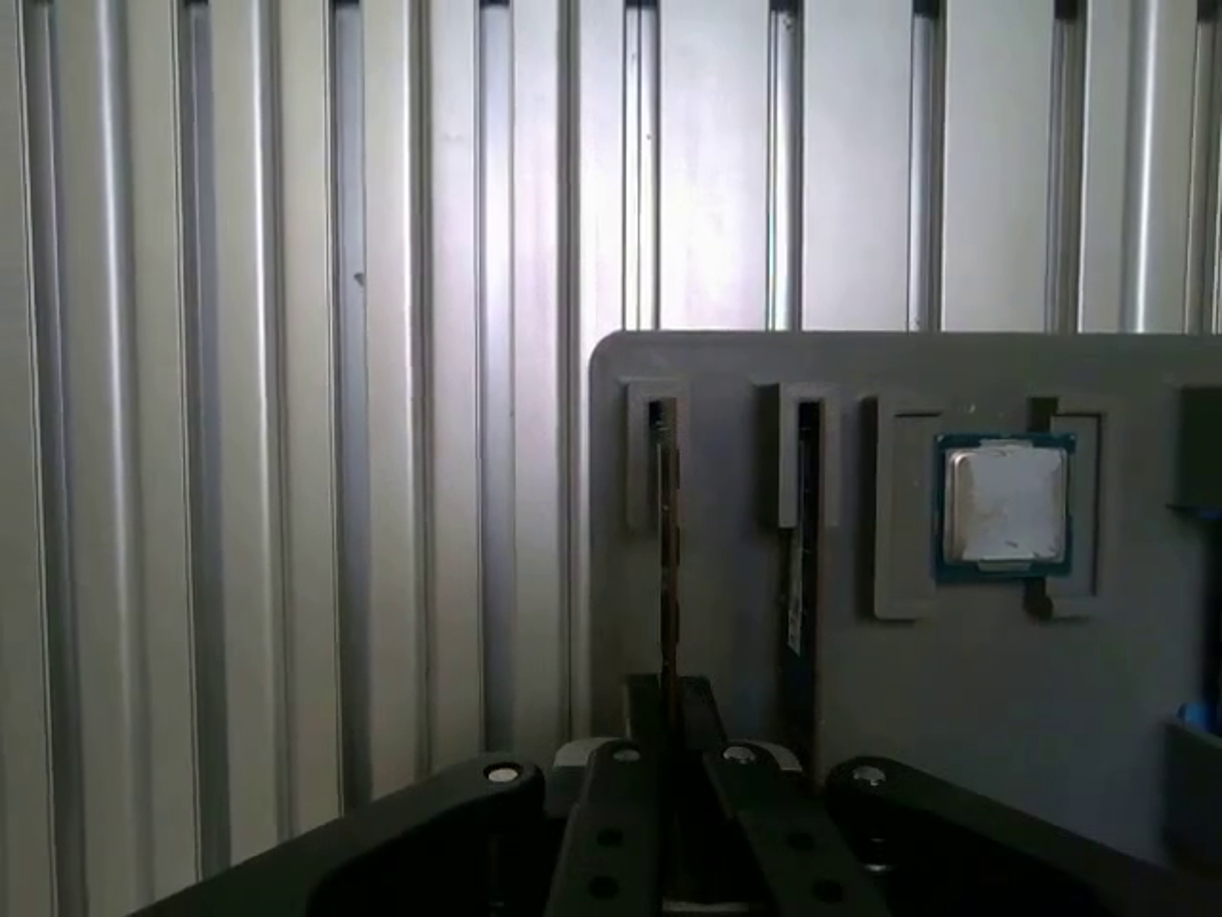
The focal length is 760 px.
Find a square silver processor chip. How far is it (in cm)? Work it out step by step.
Pixel: (1007, 486)
Opposite edges: (1006, 440), (1006, 566)
Span in pixels = 566 - 440 = 126 px
Physical span ≈ 3.3 cm
Depth = focal length · physical span / span in pixels = 760 · 3.3 / 126 = 19.9 cm
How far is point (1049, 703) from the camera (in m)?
0.209
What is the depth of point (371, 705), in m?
0.210
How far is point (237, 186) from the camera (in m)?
0.202
